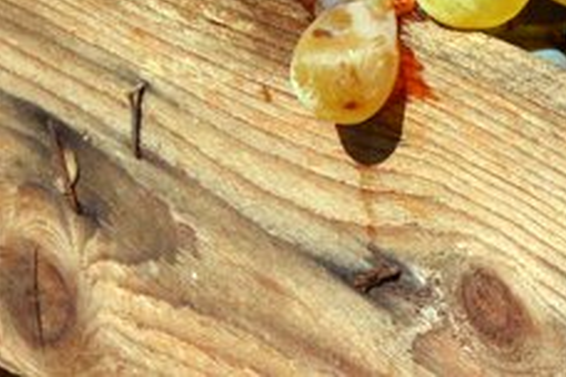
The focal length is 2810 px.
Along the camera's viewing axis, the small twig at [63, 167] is 399 millimeters out.
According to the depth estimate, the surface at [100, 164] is 395 millimeters from the camera.
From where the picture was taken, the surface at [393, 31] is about 344 millimeters away.
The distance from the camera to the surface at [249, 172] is 372 millimeters.
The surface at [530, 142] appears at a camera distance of 337 millimeters.
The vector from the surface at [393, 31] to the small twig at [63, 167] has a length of 77 millimeters.
